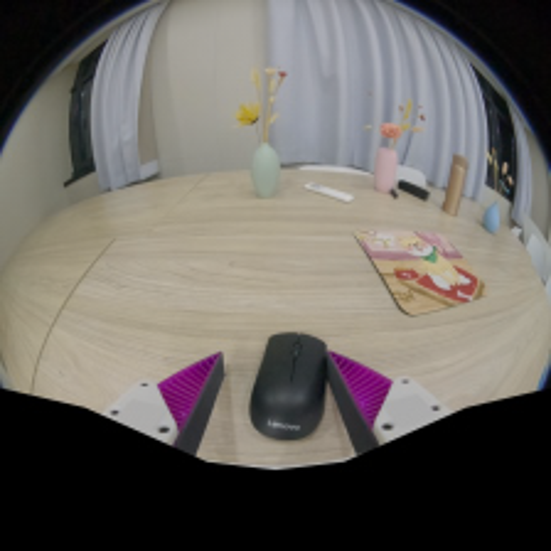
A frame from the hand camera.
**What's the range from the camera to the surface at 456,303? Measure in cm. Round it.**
24 cm

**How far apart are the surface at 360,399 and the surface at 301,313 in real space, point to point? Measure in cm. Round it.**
15 cm

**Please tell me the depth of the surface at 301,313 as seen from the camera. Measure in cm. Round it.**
24 cm

